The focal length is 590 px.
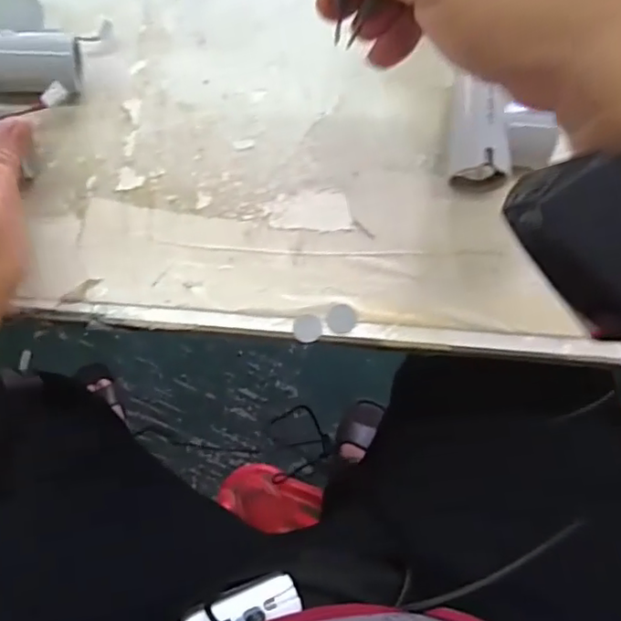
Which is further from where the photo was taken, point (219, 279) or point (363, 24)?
point (219, 279)

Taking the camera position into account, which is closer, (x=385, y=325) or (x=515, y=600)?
(x=385, y=325)

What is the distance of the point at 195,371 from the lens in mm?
1088

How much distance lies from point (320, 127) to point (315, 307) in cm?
11.7

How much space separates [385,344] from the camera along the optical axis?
1.197ft

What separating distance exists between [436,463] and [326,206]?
258mm

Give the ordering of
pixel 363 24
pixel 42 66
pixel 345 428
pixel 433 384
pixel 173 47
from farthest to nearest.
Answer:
pixel 345 428 → pixel 433 384 → pixel 173 47 → pixel 42 66 → pixel 363 24

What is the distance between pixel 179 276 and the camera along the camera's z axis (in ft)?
1.180

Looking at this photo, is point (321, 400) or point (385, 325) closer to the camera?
point (385, 325)

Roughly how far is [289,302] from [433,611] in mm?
192

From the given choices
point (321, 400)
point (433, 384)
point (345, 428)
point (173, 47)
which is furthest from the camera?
point (321, 400)

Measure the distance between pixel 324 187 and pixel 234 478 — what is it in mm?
709

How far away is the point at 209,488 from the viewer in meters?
1.028

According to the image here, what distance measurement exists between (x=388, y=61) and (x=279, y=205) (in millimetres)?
119

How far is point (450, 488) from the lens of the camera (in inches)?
19.93

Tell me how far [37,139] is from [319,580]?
0.340 m

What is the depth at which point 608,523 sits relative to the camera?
471 mm

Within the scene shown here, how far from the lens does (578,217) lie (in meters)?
0.205

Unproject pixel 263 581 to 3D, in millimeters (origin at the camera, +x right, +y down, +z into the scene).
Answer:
(-29, 160, 338)

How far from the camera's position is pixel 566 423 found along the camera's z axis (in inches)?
19.21

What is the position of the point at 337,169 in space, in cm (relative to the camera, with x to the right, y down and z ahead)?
(1.4, -8.6, 38.2)

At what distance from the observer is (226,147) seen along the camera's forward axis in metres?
0.381

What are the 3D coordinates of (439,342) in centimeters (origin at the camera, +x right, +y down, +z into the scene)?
(7.4, 2.0, 36.8)
